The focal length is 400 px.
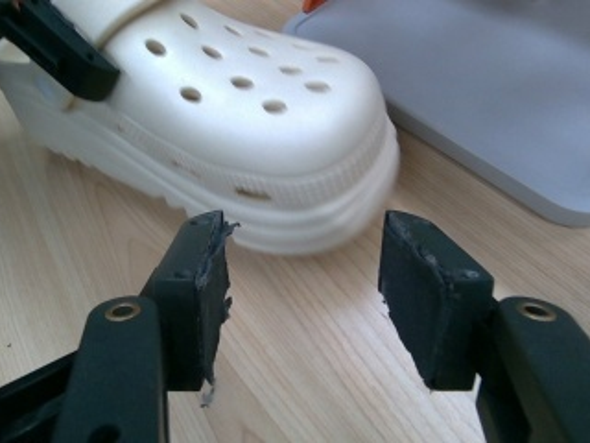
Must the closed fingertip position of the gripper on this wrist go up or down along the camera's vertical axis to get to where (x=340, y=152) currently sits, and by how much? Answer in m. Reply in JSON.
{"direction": "up", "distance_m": 0.035}

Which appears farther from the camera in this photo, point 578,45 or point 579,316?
point 578,45

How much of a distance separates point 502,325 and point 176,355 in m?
0.058

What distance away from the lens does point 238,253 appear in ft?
0.717

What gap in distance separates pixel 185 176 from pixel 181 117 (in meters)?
0.029

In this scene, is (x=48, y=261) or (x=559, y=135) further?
(x=48, y=261)

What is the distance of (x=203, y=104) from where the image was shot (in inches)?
6.13

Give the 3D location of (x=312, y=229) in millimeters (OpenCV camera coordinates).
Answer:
(7, 4, 173)

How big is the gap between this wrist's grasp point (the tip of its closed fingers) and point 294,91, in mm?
76

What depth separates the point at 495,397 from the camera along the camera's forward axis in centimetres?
7.3

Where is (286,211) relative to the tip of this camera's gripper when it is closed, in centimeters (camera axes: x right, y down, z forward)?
(-0.6, -1.3, 5.5)

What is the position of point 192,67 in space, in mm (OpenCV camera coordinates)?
(-42, -63, 162)

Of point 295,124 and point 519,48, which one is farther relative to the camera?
point 519,48

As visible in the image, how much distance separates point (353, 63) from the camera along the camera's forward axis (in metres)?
0.172

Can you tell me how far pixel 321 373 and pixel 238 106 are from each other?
0.396ft

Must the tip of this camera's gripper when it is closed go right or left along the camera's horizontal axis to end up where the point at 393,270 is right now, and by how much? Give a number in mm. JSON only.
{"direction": "right", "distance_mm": 21}

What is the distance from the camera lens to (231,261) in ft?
0.713

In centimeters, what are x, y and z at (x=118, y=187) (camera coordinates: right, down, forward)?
(-11.8, -2.3, 26.0)

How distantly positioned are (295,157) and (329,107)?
0.076 feet

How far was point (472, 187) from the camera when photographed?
8.49 inches

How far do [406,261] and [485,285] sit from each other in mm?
19

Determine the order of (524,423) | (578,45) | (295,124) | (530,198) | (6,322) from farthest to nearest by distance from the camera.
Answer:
(578,45) > (6,322) > (530,198) > (295,124) > (524,423)

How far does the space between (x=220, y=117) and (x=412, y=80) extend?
0.149 m

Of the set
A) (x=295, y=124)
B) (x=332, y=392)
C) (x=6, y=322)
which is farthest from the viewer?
(x=6, y=322)

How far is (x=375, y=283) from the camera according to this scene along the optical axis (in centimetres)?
19.8

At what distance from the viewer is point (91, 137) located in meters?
0.197

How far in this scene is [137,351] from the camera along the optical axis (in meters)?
0.059
